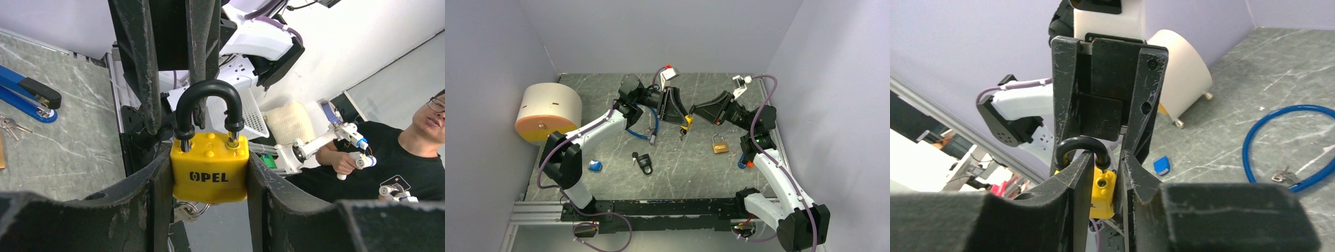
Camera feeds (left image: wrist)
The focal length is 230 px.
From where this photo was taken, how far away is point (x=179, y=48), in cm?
17 centimetres
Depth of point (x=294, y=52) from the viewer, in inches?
17 inches
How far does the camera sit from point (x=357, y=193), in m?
0.88 metres
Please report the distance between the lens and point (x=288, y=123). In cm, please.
167 centimetres
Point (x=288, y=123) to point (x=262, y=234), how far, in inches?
65 inches
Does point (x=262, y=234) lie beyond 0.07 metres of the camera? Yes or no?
yes
